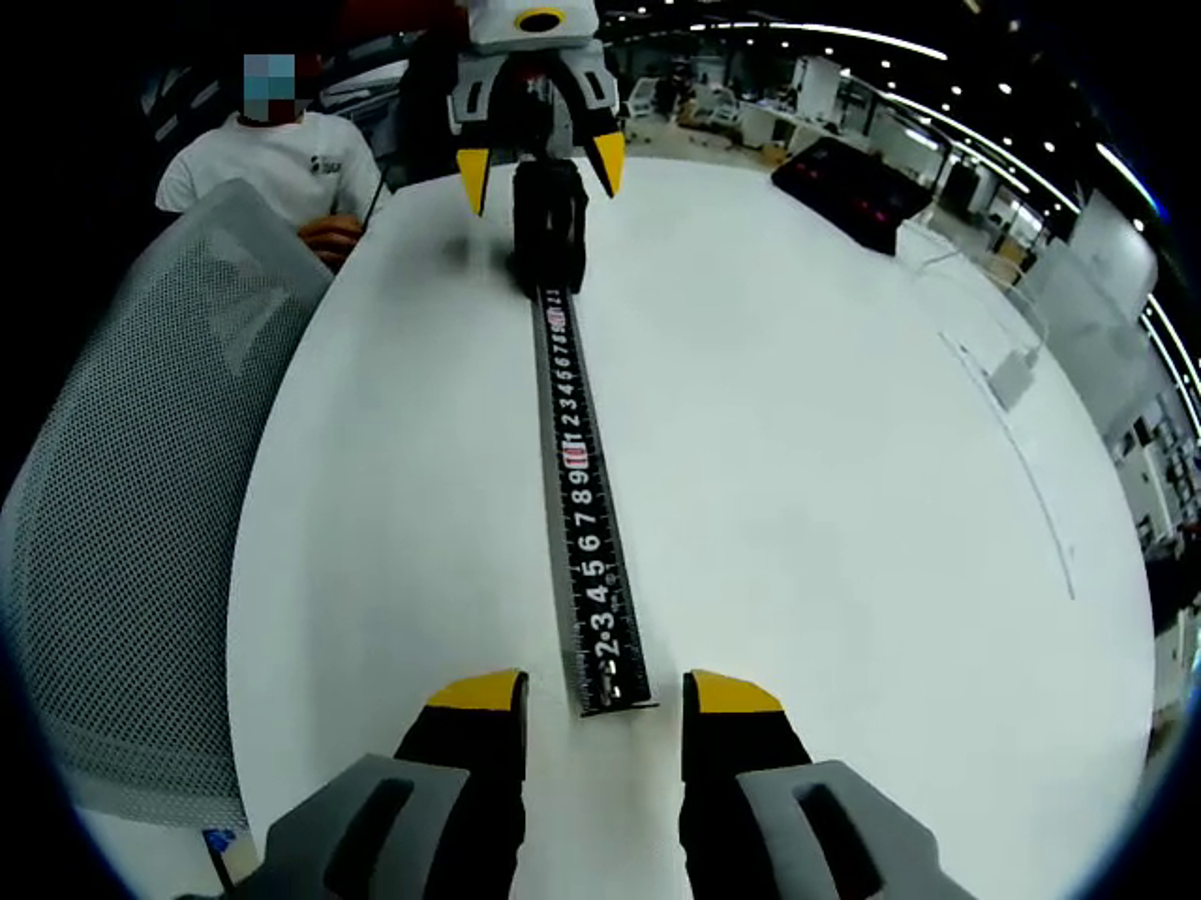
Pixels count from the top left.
width (the tape measure @ 603,645): 2.7 cm
lens-to-tape measure @ 603,645 distance: 12.8 cm
